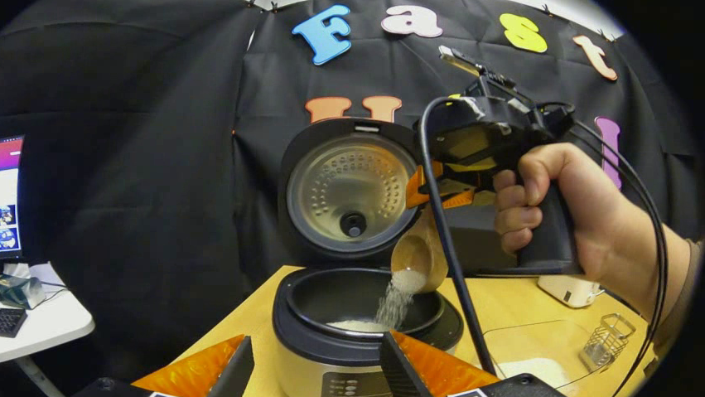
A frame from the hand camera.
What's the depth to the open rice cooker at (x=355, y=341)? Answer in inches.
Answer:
roughly 7.5in
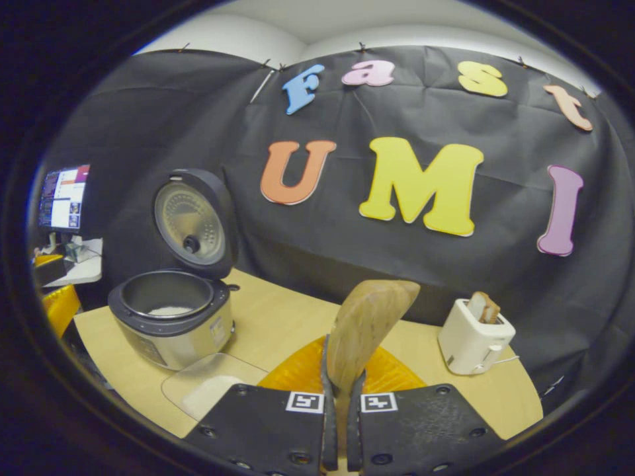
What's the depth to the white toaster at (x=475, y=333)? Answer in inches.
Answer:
roughly 12.2in
